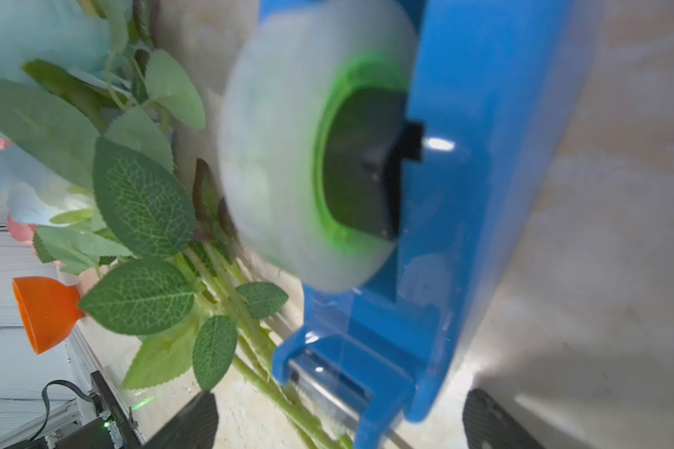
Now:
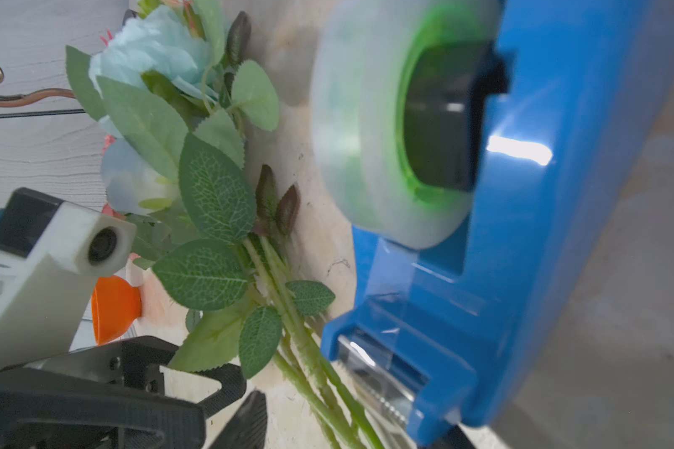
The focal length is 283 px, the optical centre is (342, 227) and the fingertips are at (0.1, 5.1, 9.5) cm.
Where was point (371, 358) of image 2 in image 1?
[319, 383]
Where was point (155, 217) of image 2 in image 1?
[76, 228]
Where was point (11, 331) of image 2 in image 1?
out of view
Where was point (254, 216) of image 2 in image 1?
[193, 223]
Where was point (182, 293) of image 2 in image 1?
[120, 321]
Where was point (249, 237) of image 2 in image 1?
[190, 245]
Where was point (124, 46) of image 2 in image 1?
out of view
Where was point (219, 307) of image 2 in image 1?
[166, 327]
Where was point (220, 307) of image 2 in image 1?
[166, 327]
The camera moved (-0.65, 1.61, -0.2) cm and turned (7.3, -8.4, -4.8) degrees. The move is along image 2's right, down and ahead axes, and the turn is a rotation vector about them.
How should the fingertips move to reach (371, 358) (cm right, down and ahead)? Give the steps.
In image 1: (319, 383)
Lens distortion: small
Corrected for the turn = (319, 383) rotated by (-7.3, 8.4, 4.8) degrees = (345, 432)
Shift in y = 432 - 358 = 74 px
Pixels from centre = 432 - 227 = 205 px
Depth = (focal length * move down - pixels from centre * move ahead) / shift = (283 * 1.61 - 205 * (-0.2)) / 74 = (455.63 - (-41)) / 74 = 496.63 / 74 = 6.7 cm
Right of the camera ~ 0.7 cm
Down from the camera ~ 2.9 cm
From the fingertips = (right, down, depth) - fingertips = (0.7, 2.9, 6.7) - (0.1, 5.1, 9.5) = (0.6, -2.2, -2.8) cm
Would the fingertips close on that exact spot? no
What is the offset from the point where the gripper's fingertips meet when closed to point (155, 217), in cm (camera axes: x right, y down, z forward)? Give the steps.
In image 1: (76, 228)
Lens distortion: small
Corrected for the turn = (76, 228) rotated by (-7.3, 8.4, 4.8) degrees = (144, 244)
Shift in y = 244 - 217 = 27 px
Pixels from centre = 244 - 227 = 17 px
Depth = (focal length * move down - pixels from centre * move ahead) / shift = (283 * 1.61 - 17 * (-0.2)) / 27 = (455.63 - (-3.4)) / 27 = 459.03 / 27 = 17.0 cm
Right of the camera = (x - centre x) * depth / focal length = (155 - 342) * 17.0 / 283 = -11.2 cm
Down from the camera = (y - centre y) * depth / focal length = (217 - 227) * 17.0 / 283 = -0.6 cm
From the fingertips = (right, down, depth) - fingertips = (-11.2, -0.6, 17.0) - (0.1, 5.1, 9.5) = (-11.3, -5.7, 7.5) cm
Would the fingertips close on that exact spot? no
